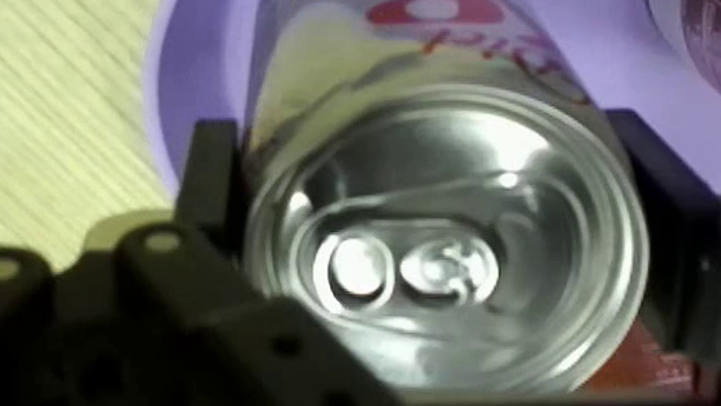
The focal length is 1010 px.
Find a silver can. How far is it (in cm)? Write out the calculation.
Location: (448, 229)
Opposite edges: (248, 146), (623, 151)
Apparent size = √((623 - 248)² + (151 - 146)²) = 375 px
Actual size ≈ 5.1 cm
Distance from the camera = focal length × actual size / apparent size = 1010 × 5.1 / 375 = 13.7 cm
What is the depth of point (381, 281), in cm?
14.0
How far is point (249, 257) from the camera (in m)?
0.138
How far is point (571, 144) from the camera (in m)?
0.135
